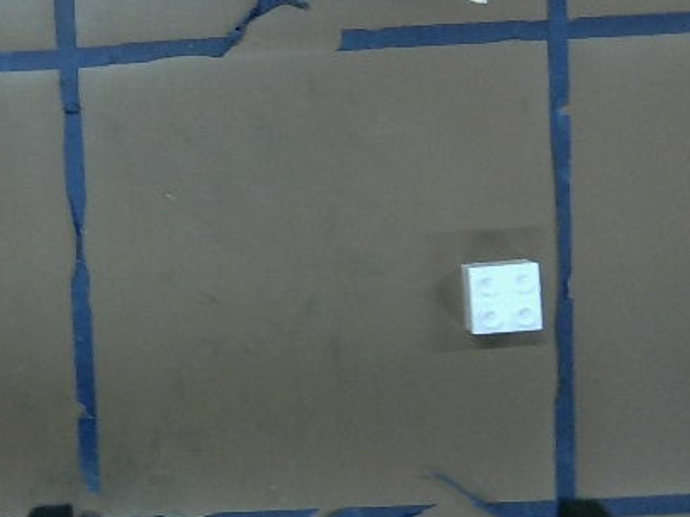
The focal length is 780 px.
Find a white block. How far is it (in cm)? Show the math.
Location: (504, 304)
Edge pixels: (465, 300), (539, 294)
Span in pixels = √((539 - 465)² + (300 - 294)²) = 74 px
True span ≈ 3.4 cm
Depth = focal length · true span / span in pixels = 780 · 3.4 / 74 = 35.8 cm
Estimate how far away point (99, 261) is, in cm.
39.4
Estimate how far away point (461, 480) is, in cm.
39.3
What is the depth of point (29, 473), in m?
0.401
